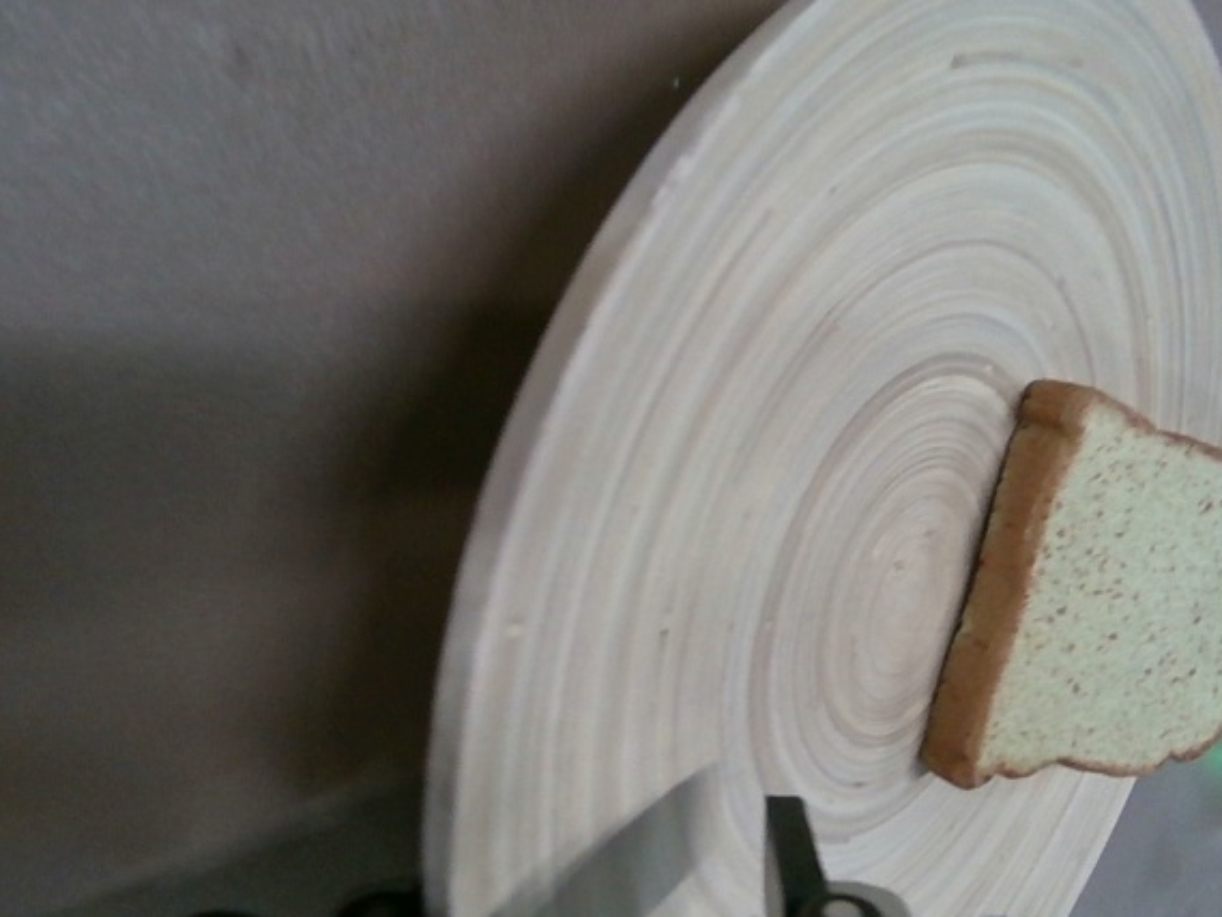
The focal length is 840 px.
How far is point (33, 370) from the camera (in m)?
0.09
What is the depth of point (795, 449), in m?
0.17
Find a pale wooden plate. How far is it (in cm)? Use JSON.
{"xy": [924, 205], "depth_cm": 16.4}
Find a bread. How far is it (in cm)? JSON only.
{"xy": [1128, 580], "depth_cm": 24.7}
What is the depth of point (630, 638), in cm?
13.6
